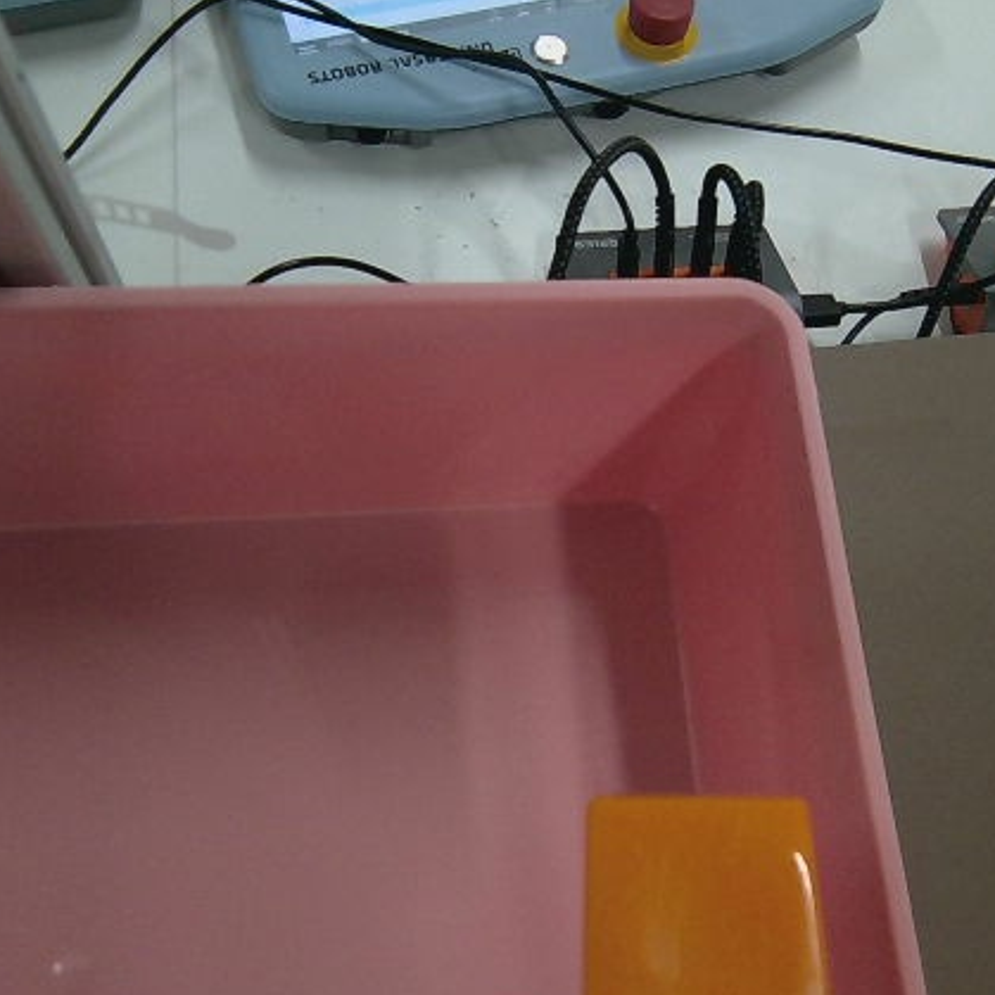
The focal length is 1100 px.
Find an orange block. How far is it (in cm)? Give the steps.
Location: (706, 932)
Edge pixels: (587, 929), (820, 929)
Size in pixels = 820 - 587 = 233 px
Actual size ~ 2.6 cm
Distance = focal length * actual size / size in pixels = 1100 * 2.6 / 233 = 12.3 cm
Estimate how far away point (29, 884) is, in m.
0.258
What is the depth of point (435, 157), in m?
0.496
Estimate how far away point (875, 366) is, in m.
0.352
